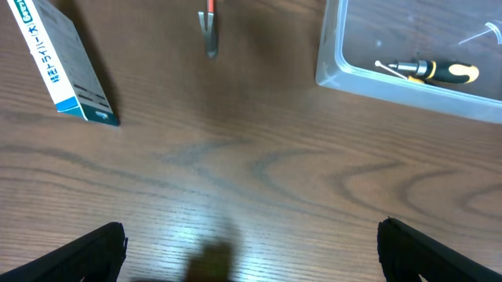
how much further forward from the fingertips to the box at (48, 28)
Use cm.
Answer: ~20.5 cm
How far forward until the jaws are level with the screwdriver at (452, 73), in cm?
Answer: ~28.5 cm
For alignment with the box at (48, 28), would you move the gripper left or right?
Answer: left
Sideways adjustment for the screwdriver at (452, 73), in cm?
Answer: right by 27.6 cm
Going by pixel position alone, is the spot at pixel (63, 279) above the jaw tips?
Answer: no
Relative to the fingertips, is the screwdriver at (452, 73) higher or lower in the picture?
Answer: higher
